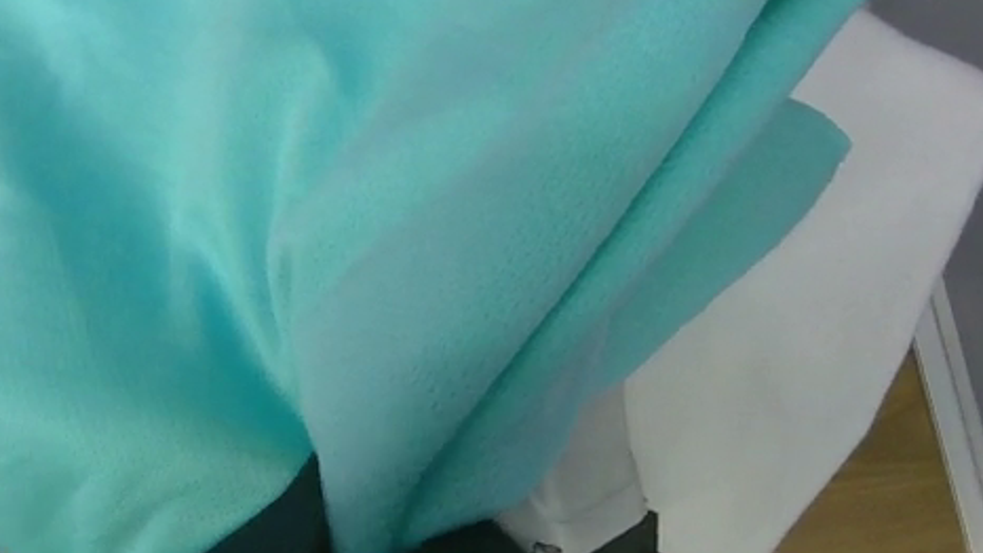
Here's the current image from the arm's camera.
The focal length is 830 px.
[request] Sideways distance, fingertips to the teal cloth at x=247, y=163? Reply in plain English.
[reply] The horizontal offset in the image from the tool tip to the teal cloth at x=247, y=163 is 1 in left.
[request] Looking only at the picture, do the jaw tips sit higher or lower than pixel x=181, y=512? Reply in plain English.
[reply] The jaw tips are higher in the picture.
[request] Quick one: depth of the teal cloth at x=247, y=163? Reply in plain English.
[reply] Measured from the camera, the teal cloth at x=247, y=163 is 6 in away.
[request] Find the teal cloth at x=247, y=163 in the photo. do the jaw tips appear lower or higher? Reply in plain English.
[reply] In the photo, the jaw tips appear lower than the teal cloth at x=247, y=163.
